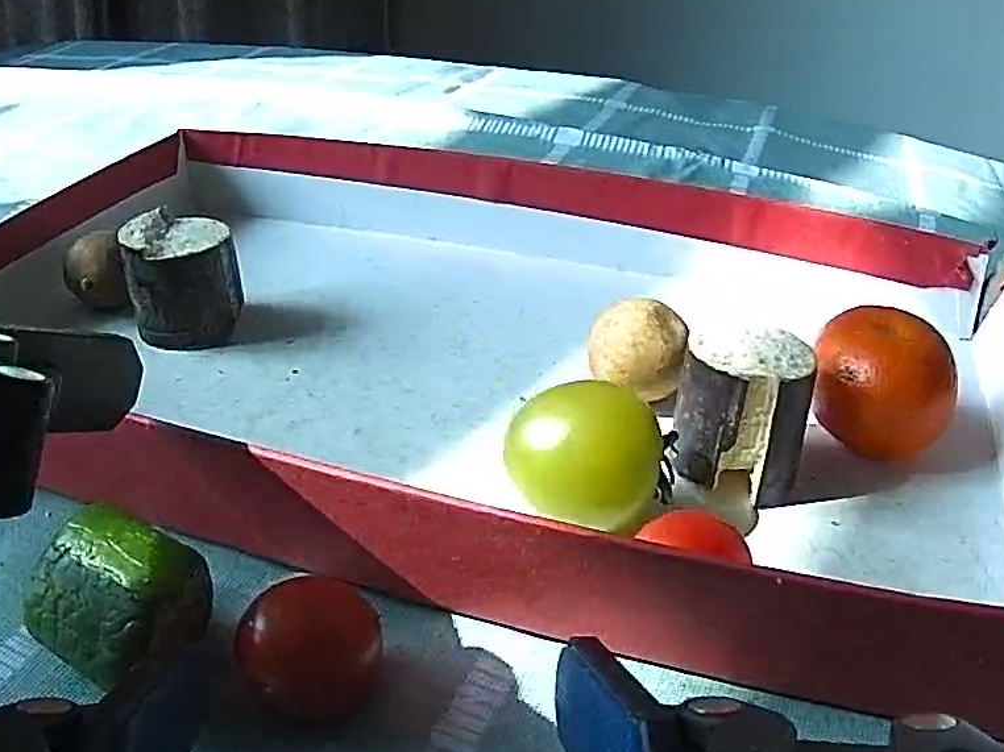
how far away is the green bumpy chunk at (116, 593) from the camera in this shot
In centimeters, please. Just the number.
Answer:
17.2
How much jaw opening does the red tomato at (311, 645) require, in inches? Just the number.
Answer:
1.1
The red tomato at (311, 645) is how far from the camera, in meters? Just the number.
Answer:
0.169
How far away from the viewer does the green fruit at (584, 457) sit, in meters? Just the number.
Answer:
0.199
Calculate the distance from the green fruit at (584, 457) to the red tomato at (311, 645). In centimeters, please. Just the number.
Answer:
6.9
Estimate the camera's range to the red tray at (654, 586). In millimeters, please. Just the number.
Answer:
171
